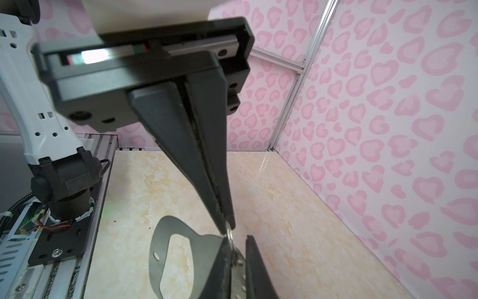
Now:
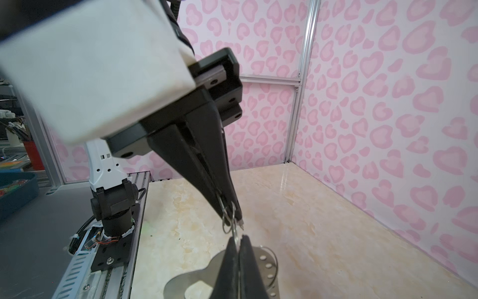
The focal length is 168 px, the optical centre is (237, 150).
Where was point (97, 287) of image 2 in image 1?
[37, 286]
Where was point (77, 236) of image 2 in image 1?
[9, 214]
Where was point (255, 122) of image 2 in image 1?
[248, 102]
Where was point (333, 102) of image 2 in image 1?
[332, 101]
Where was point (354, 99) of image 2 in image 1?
[355, 104]
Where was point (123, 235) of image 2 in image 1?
[77, 219]
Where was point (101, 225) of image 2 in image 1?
[45, 204]
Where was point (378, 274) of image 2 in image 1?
[342, 280]
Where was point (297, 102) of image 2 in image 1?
[294, 90]
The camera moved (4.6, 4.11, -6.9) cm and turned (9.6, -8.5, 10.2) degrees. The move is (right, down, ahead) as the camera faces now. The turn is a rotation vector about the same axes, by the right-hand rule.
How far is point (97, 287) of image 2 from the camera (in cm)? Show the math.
In image 1: (37, 286)
Lens distortion: small, but non-square pixels can throw off triangulation
Depth by eye ≈ 33.5 cm
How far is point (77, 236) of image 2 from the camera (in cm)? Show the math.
In image 1: (9, 214)
Lens distortion: small, but non-square pixels can throw off triangulation
Depth by eye ≈ 42.1 cm
